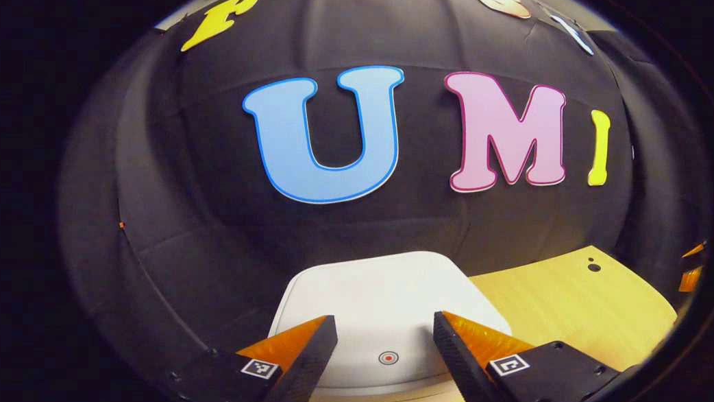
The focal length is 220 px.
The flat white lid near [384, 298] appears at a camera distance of 209 millimetres.
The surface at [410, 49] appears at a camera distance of 357 millimetres.
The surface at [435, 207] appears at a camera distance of 480 millimetres.
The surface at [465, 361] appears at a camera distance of 67 millimetres.
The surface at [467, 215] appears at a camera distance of 484 millimetres.
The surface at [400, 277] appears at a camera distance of 244 millimetres.
